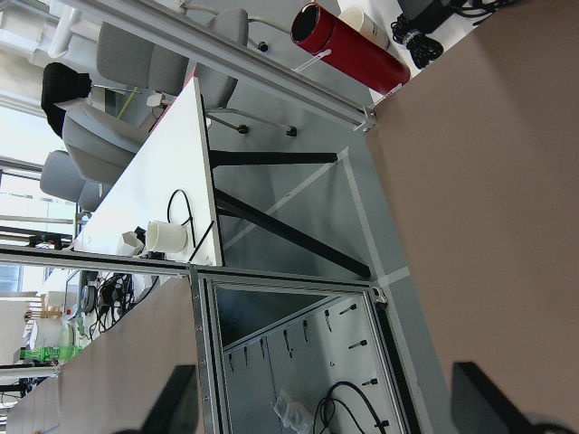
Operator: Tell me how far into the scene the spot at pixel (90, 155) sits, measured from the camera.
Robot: About 2.19m
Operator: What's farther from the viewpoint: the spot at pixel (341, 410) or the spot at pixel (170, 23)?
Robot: The spot at pixel (341, 410)
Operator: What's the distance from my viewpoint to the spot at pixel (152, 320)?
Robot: About 1.20m
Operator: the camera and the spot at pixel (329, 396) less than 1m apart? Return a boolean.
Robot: False
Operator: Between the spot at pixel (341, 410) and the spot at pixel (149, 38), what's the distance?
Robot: About 1.42m
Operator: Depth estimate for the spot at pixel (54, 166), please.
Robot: About 2.46m
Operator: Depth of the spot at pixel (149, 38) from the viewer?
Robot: About 0.45m
